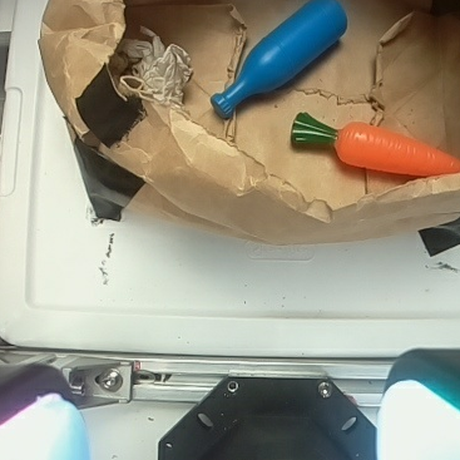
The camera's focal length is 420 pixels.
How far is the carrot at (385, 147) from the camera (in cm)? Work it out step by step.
Actual size ≈ 2.7 cm
Opposite edges: (381, 171), (389, 130)
Size in pixels = √((389 − 381)² + (171 − 130)²) = 42 px
Distance = focal length × actual size / size in pixels = 420 × 2.7 / 42 = 27.0 cm
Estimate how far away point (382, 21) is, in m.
0.299
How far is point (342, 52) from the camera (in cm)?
30.1
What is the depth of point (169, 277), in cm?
29.0
